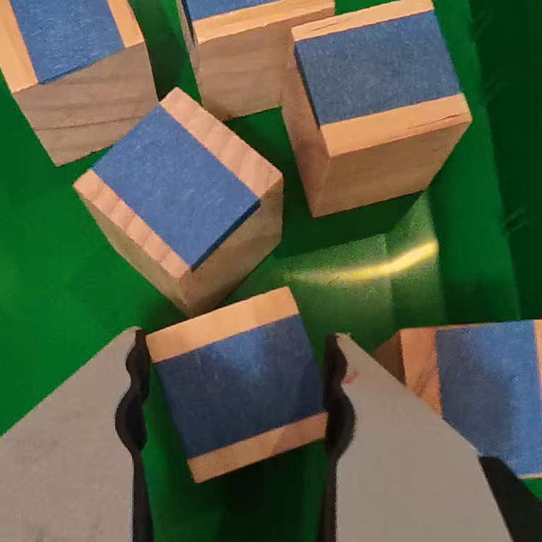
In this image, the depth of the point at (269, 12) is roughly 171mm.
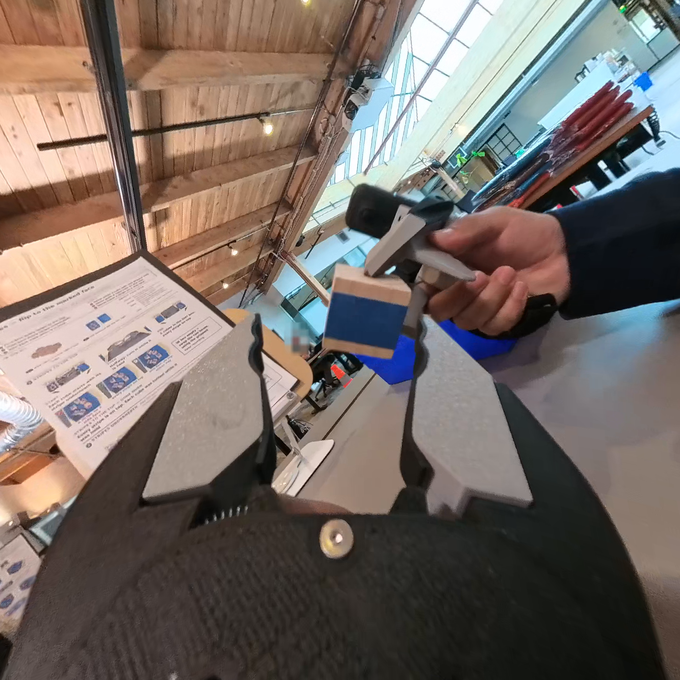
In this image, the depth of the wooden cube at (366, 316) is roughly 143mm.
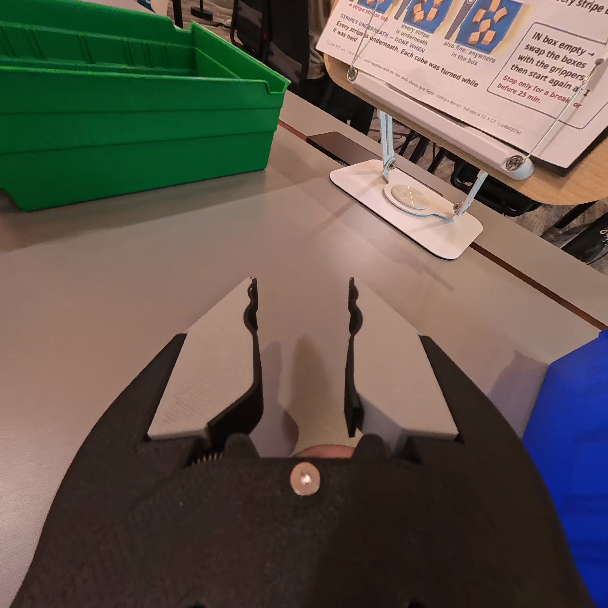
In this image, the depth of the blue bin at (572, 427) is roughly 166mm.
